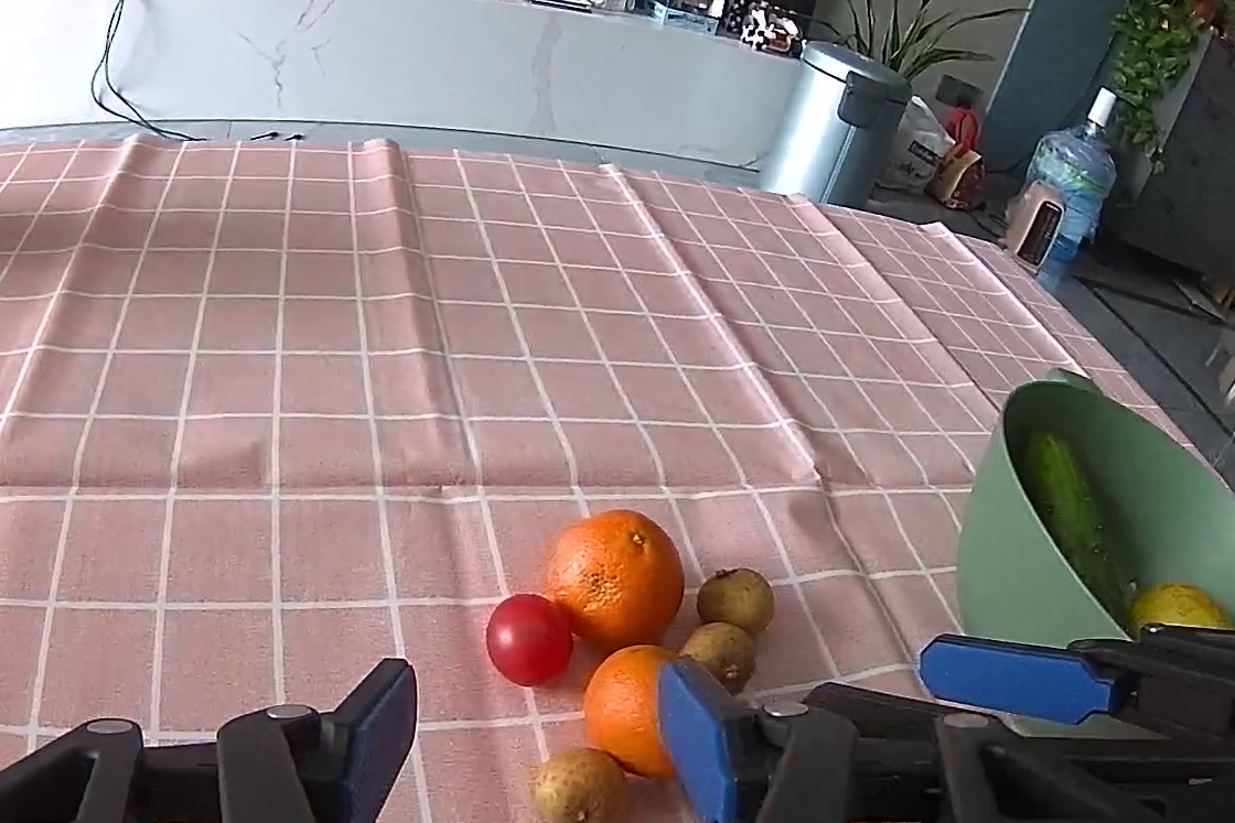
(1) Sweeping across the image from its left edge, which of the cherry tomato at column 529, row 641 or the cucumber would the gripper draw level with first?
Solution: the cherry tomato
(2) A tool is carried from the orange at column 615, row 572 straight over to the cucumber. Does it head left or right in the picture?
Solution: right
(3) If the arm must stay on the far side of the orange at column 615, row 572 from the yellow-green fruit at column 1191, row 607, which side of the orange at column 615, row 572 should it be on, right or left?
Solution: left
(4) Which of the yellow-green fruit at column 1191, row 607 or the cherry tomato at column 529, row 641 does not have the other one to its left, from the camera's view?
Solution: the cherry tomato
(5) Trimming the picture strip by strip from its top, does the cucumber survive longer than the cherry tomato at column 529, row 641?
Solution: no
